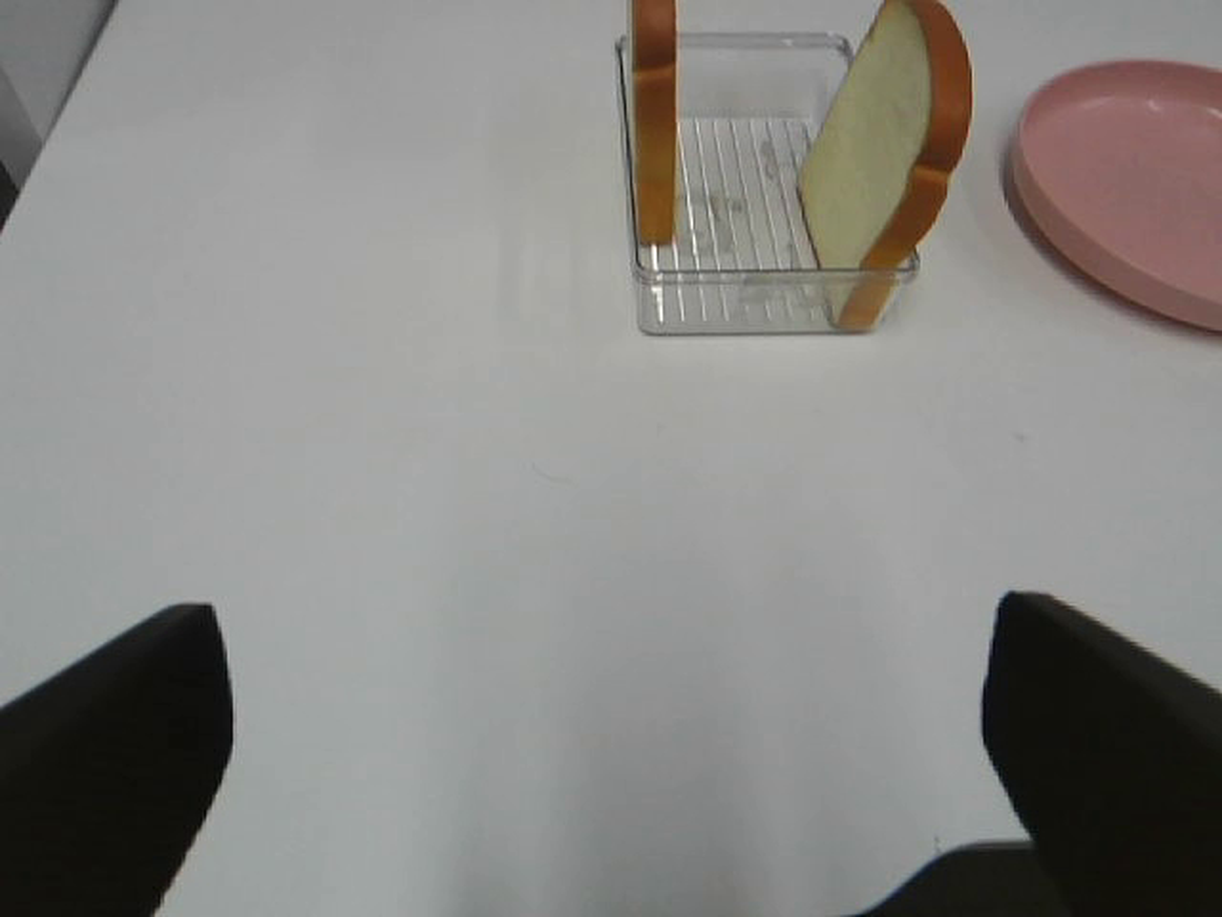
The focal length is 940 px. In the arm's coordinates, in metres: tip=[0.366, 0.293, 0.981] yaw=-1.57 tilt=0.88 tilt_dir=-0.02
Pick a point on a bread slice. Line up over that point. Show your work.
Bread slice: at (884, 153)
Going straight down, the gripper lands at: (568, 852)
Offset right in the image ~ 0.134 m
Offset up in the image ~ 0.283 m
Image right, in the arm's axes = (cos(yaw), sin(yaw)) = (cos(-1.57), sin(-1.57)) = (0.001, -1.000)
Image up, in the arm's axes = (-sin(yaw), cos(yaw)) = (1.000, 0.001)
Move = offset right * image right + offset up * image up = 0.134 * (0.001, -1.000) + 0.283 * (1.000, 0.001) = (0.283, -0.134) m
New position = tip + move = (0.366, 0.293) + (0.283, -0.134) = (0.649, 0.159) m
Distance to move = sqrt(0.283**2 + (-0.134)**2) = 0.313 m
Already lined up (within 0.02 m)? 0.313 >= 0.02, so no
